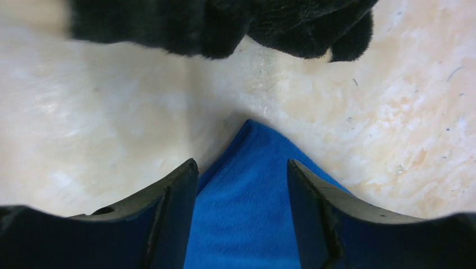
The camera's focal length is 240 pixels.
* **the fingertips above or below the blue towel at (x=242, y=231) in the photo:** above
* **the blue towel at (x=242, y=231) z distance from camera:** 20.7 cm
